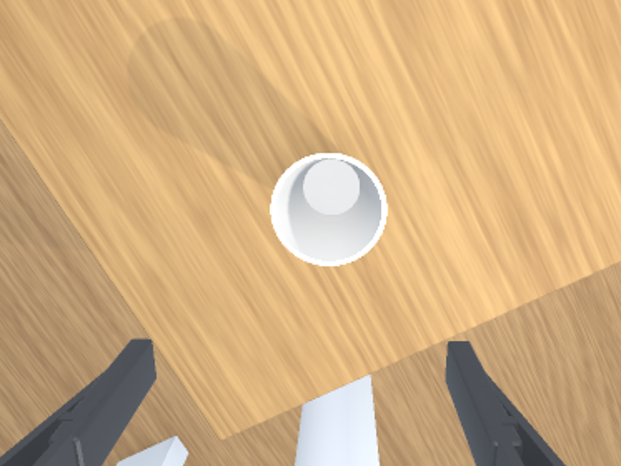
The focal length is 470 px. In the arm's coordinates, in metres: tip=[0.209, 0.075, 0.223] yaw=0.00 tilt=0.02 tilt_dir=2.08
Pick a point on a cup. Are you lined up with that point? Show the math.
Cup: pixel (328, 208)
Spot straight below the gripper: (328, 186)
Offset right in the image ≈ 0.001 m
Offset up in the image ≈ -0.018 m
Image right, in the arm's axes = (cos(yaw), sin(yaw)) = (cos(0.00), sin(0.00)) = (1.000, 0.000)
Image up, in the arm's axes = (-sin(yaw), cos(yaw)) = (0.000, 1.000)
Move = offset right * image right + offset up * image up = 0.001 * (1.000, 0.000) + (-0.018) * (0.000, 1.000) = (0.001, -0.018) m
Target = tip + move = (0.209, 0.075) + (0.001, -0.018) = (0.210, 0.057) m
Length of the move = sqrt(0.001^2 + (-0.018)^2) = 0.018 m
Lined up (within 0.02 m)? 0.018 < 0.02, so yes
